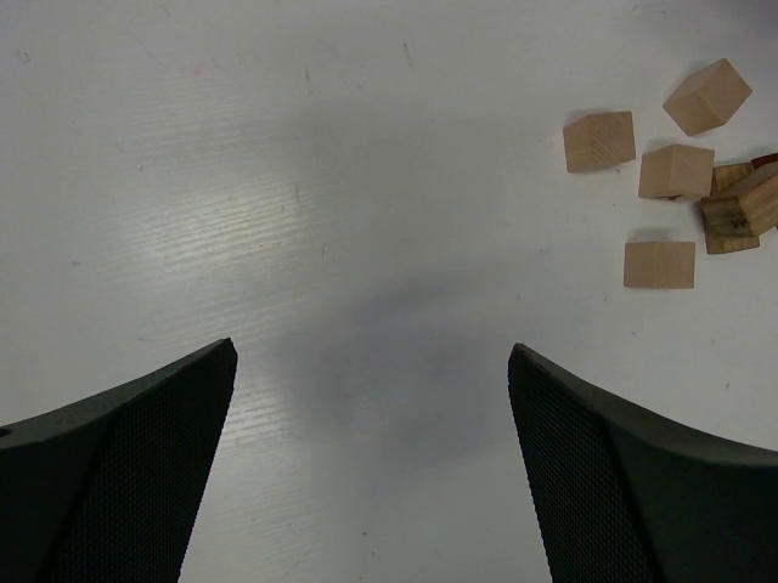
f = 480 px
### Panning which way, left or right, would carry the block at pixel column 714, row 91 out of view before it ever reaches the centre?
left

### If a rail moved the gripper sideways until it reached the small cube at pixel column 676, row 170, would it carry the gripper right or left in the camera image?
right

